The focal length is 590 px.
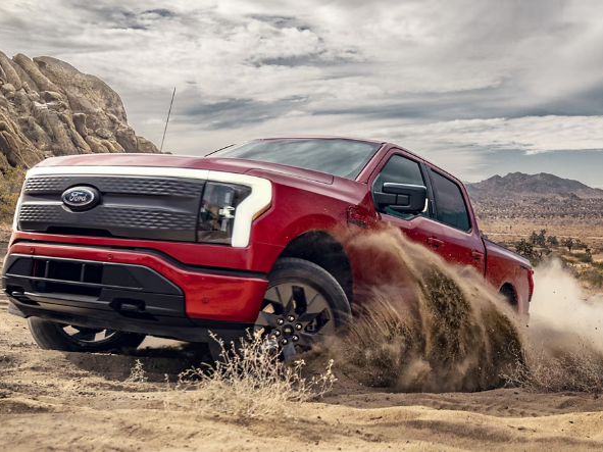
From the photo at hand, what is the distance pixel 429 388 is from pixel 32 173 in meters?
3.10

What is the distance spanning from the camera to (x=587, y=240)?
56.7m

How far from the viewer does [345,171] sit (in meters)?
4.47

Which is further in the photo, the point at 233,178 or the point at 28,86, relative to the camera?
the point at 28,86

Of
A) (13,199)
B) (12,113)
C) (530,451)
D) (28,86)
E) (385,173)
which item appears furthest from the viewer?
(28,86)

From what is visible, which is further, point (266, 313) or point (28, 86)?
point (28, 86)

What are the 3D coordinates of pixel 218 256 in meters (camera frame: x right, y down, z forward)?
(-0.45, 0.17, 3.27)

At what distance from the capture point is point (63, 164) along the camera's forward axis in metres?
3.81

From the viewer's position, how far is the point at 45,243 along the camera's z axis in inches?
143

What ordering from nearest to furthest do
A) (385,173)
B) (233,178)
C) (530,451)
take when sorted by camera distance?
(530,451) → (233,178) → (385,173)

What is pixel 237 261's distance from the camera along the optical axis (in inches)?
129

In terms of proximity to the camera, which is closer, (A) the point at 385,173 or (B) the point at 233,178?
(B) the point at 233,178

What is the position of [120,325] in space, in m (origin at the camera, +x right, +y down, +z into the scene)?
(-1.04, 0.57, 3.40)

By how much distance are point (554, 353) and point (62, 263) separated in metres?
4.54

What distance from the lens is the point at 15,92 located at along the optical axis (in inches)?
2388

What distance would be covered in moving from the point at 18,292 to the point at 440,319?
295cm

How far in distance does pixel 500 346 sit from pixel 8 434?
152 inches

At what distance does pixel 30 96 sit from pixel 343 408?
2684 inches

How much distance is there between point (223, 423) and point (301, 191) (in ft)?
4.89

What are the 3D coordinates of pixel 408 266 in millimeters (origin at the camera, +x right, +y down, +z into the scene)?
(801, 305, 4452)

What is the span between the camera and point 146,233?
3345 millimetres

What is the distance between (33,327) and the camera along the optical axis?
452 centimetres

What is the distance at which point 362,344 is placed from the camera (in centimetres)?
394
